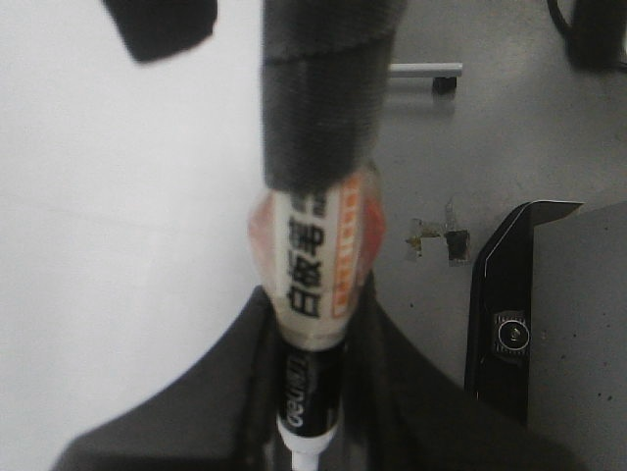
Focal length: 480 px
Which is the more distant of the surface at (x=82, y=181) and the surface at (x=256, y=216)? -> surface at (x=82, y=181)
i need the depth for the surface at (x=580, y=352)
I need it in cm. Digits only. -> 61.5
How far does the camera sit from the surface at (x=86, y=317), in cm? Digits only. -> 32.4
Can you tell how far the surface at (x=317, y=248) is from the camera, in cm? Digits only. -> 8.6
